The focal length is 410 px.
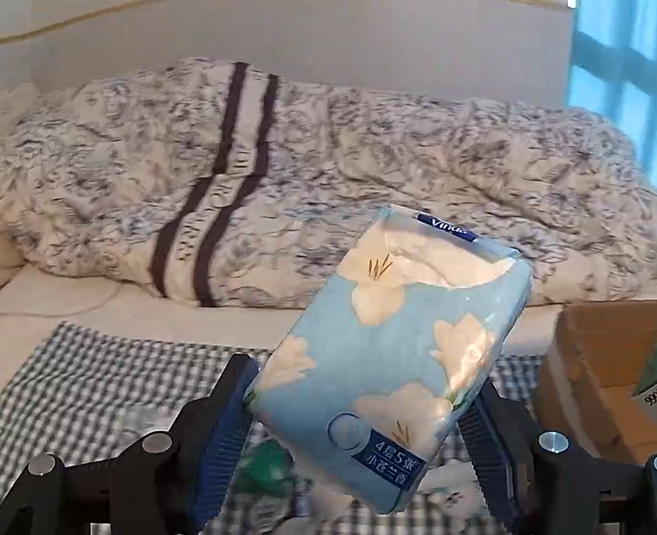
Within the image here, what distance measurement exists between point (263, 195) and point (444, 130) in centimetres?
42.8

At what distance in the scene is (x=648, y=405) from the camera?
15.4 cm

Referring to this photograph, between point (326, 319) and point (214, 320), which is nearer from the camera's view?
point (326, 319)

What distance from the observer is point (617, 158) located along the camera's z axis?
2.488 feet

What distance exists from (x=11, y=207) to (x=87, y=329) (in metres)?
0.40

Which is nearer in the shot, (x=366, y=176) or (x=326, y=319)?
(x=326, y=319)

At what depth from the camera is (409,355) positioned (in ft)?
0.30

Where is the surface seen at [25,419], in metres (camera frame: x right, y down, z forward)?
(-0.421, 0.210, 0.427)

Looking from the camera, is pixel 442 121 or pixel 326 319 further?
pixel 442 121

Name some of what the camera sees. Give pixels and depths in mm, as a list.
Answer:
- checked cloth [114,388]: 503 mm
- rumpled floral duvet [369,172]: 867 mm
- bed [54,294]: 704 mm

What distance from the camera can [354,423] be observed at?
8.7 centimetres

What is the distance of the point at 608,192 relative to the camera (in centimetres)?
70.0

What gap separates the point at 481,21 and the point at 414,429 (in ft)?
4.47

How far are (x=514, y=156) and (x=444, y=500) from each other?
2.264 ft

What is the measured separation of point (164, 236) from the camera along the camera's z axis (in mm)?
707

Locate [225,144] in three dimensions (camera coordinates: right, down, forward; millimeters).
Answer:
(-232, -272, 877)

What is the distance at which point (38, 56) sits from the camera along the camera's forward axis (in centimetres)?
123.0

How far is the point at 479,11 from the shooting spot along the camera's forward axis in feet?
3.48
